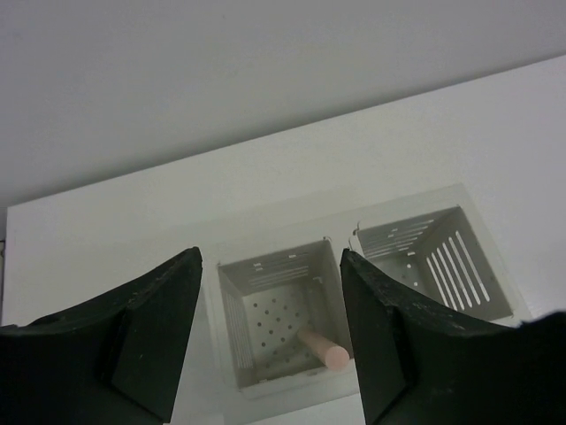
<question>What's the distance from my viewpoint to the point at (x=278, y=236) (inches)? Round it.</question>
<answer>9</answer>
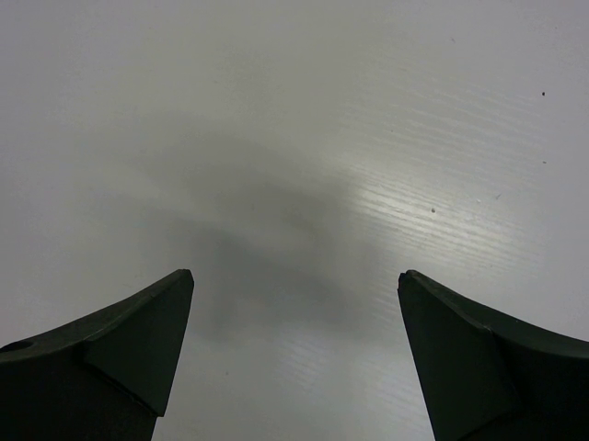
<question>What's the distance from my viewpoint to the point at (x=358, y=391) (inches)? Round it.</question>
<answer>10</answer>
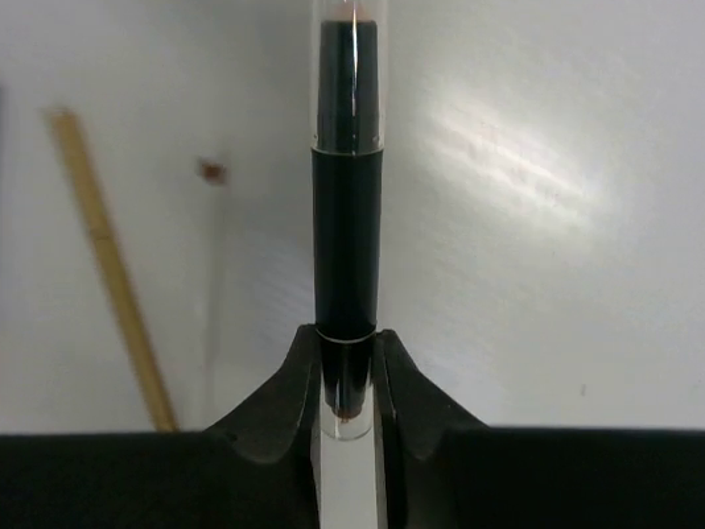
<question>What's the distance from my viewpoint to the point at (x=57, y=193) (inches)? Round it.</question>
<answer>7</answer>
